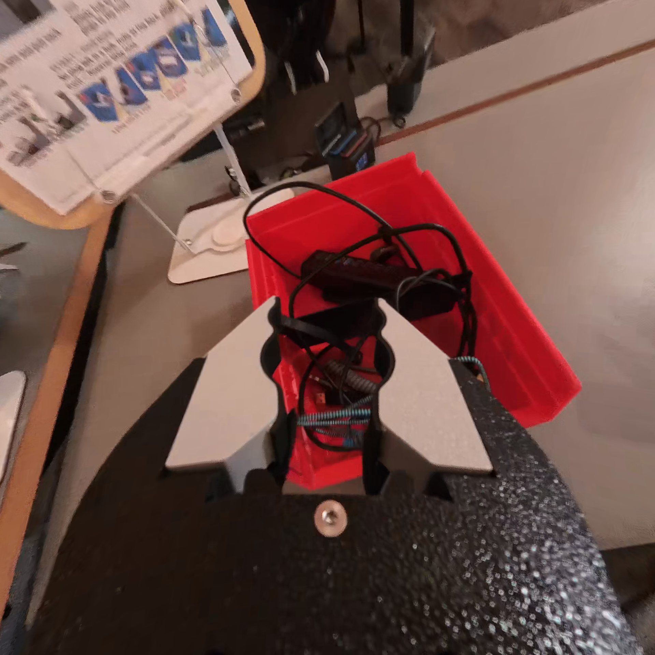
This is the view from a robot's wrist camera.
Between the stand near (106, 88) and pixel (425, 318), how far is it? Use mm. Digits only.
415

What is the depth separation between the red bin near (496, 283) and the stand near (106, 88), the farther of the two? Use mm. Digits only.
47

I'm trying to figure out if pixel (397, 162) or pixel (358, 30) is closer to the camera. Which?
pixel (397, 162)

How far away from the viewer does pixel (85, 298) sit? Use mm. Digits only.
455

